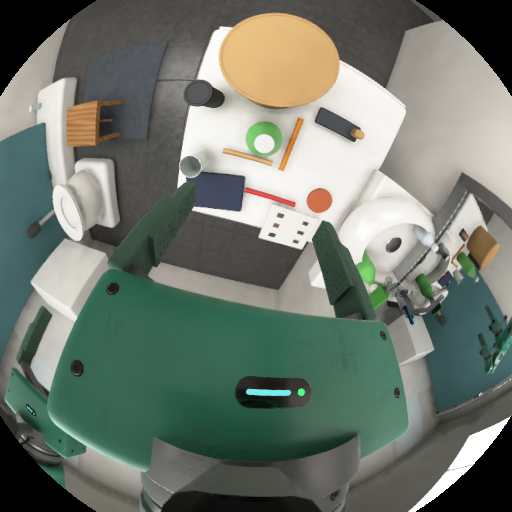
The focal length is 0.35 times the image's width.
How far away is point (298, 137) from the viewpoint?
0.407 m

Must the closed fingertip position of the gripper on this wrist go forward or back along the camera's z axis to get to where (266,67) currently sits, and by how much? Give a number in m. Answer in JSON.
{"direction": "forward", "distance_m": 0.039}

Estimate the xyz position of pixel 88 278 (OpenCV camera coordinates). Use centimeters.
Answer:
(-139.4, 18.7, 104.9)

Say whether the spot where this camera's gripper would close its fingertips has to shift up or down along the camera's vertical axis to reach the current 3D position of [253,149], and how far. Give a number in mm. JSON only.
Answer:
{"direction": "up", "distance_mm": 167}

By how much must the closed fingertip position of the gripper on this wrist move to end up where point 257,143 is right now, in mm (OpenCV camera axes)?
(0, -140, 104)

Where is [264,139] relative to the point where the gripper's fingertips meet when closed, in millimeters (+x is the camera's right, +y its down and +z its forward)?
(11, -144, 99)

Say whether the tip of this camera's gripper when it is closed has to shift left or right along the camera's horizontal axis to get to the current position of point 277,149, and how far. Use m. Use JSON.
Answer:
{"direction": "right", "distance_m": 0.039}

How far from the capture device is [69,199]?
2.719ft

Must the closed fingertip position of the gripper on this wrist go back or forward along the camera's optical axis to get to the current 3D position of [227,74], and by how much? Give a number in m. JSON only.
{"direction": "forward", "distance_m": 0.049}

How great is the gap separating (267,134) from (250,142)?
56mm

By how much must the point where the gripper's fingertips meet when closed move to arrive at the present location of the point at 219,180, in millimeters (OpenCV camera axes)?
(-107, -182, 344)

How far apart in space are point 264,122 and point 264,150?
0.296 feet

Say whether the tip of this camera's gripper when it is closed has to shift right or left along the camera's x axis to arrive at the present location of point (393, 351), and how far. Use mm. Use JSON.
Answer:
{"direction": "right", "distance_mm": 51}

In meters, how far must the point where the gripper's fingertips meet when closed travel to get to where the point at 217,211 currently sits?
0.466

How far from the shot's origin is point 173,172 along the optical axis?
1.268 metres

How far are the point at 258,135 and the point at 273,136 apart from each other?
0.117ft

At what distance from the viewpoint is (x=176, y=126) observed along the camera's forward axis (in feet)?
3.323

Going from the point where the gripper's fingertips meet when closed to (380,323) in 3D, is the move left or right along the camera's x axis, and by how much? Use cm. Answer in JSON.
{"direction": "right", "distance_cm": 4.9}

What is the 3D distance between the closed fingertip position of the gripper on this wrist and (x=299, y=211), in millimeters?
457

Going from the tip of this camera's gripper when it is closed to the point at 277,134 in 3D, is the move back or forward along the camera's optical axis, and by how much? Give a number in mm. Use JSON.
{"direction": "forward", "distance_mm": 139}
